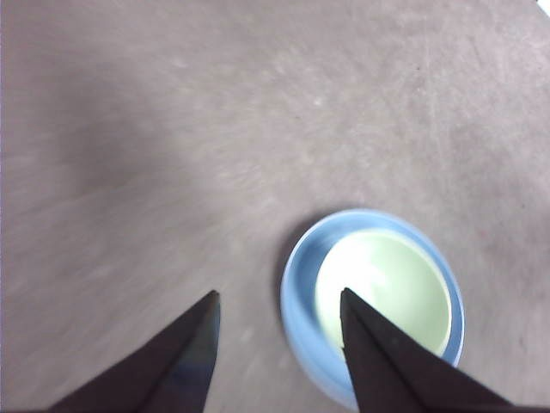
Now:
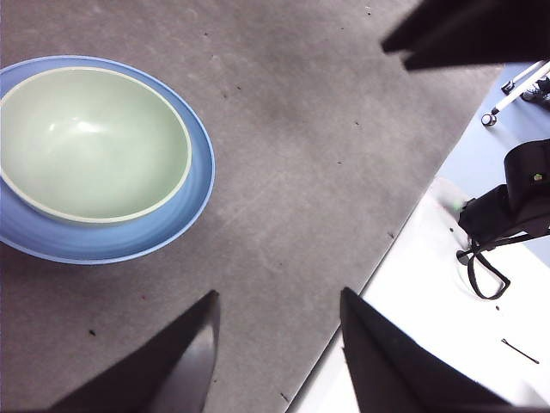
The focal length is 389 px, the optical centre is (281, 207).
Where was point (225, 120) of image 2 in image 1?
hidden
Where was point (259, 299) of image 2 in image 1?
out of view
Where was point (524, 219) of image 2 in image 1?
out of view
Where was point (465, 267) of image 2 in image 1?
out of view
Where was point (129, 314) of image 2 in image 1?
out of view
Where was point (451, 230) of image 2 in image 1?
out of view
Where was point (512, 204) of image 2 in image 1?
out of view
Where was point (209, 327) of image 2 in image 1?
on the gripper
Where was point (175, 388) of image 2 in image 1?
on the gripper
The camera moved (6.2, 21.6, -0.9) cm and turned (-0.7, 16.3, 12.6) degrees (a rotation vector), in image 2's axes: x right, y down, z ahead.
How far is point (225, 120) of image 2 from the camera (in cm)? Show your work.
Match in image 1: hidden, so can't triangulate
Depth ≈ 42.8 cm
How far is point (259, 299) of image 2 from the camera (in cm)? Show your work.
Match in image 1: out of view, so can't triangulate
Depth ≈ 35.2 cm
